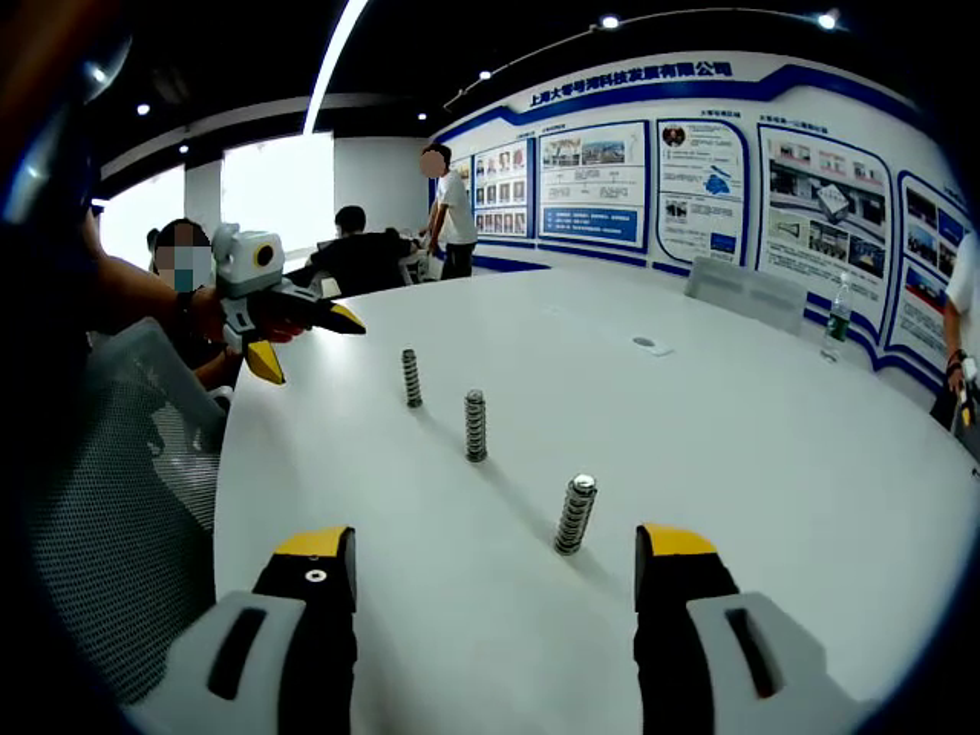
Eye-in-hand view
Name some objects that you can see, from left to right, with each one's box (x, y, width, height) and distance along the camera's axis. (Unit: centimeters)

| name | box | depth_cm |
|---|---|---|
| metal spring | [401, 348, 22, 59] | 29.7 |
| metal spring | [466, 389, 21, 73] | 22.7 |
| metal spring | [554, 475, 43, 81] | 14.7 |
| gray mesh chair | [684, 257, 123, 78] | 67.4 |

